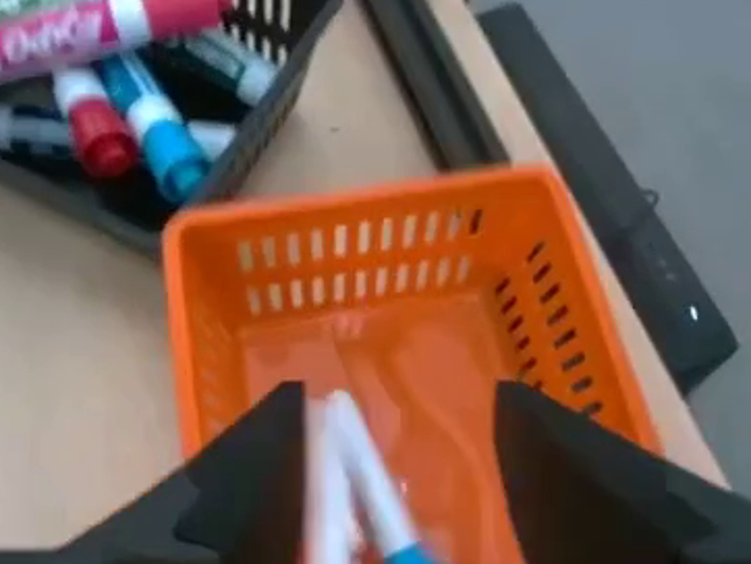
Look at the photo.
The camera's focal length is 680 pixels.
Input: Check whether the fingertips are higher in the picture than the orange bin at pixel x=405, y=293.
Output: No.
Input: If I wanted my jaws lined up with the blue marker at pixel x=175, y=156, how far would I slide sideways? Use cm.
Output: 6.0cm to the left.
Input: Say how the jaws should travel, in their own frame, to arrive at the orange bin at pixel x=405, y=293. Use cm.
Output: 1.3cm to the right / 2.7cm down / 11.9cm forward.
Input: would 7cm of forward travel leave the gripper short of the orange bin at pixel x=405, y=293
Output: Yes.
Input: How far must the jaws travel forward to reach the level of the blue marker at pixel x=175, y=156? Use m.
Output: 0.109m.
